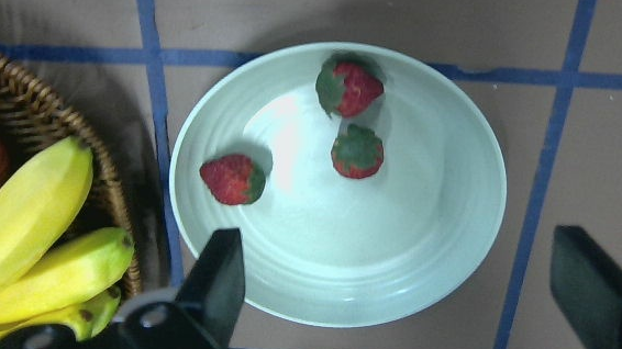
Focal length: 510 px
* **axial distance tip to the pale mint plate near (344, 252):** 16.7 cm
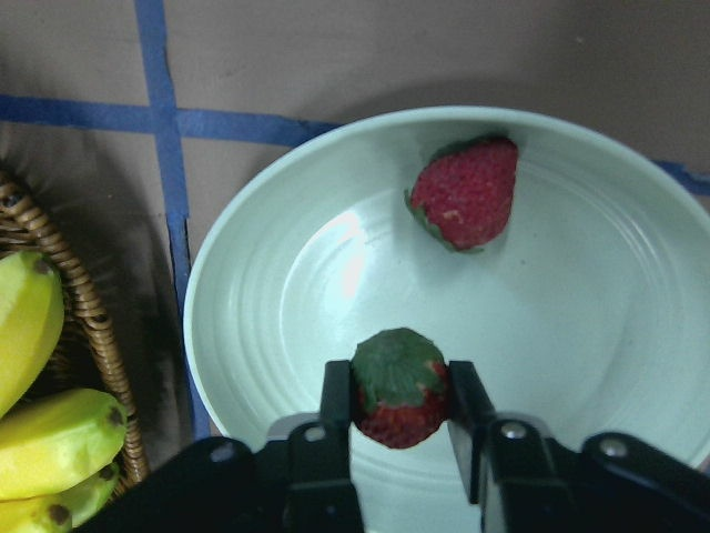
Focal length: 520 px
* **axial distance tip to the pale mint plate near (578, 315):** 3.7 cm
